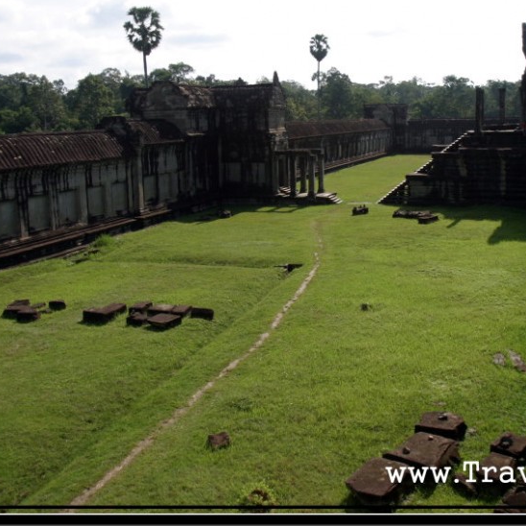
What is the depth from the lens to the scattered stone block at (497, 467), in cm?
479.7
